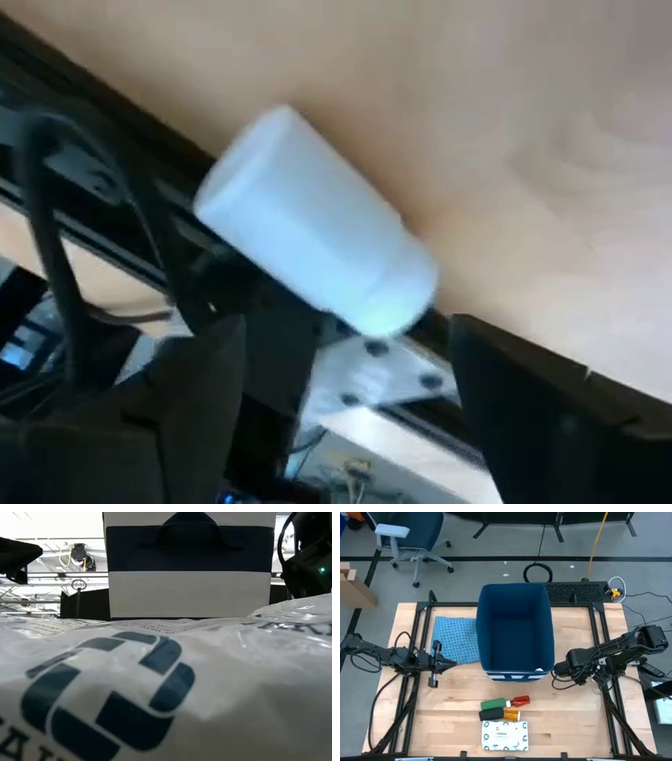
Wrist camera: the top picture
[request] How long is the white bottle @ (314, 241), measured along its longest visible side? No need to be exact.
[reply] 8 centimeters
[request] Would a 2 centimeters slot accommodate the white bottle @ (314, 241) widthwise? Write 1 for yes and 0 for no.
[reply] 0
